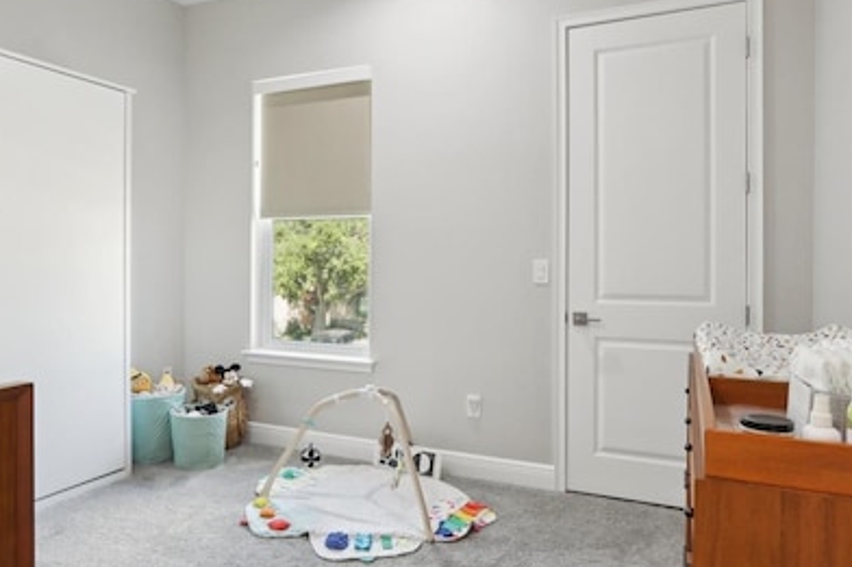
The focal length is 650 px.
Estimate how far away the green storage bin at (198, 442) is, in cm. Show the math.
Opposite edges: (196, 410), (196, 469)
Physical span ≈ 29.8 cm
Apparent span = 469 - 410 = 59 px
Depth = focal length * physical span / apparent span = 650 * 29.8 / 59 = 328.3 cm
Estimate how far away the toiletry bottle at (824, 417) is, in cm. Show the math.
Opposite edges: (821, 391), (821, 441)
Physical span ≈ 6.4 cm
Apparent span = 441 - 391 = 50 px
Depth = focal length * physical span / apparent span = 650 * 6.4 / 50 = 83.2 cm
